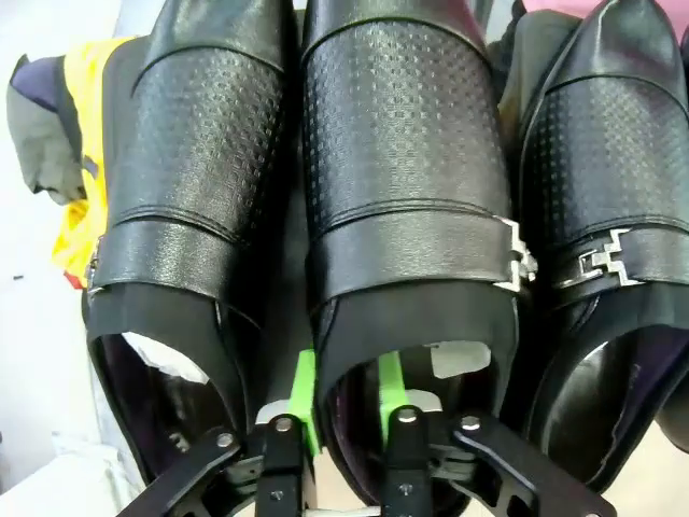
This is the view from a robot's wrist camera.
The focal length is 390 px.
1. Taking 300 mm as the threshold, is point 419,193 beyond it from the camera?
No.
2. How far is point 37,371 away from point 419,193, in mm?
1871 mm.
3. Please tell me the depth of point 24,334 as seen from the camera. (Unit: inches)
50.4 in.
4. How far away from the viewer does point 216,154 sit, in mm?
129 mm.
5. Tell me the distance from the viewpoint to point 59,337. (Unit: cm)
127.1 cm.
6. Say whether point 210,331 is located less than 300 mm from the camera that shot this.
Yes.
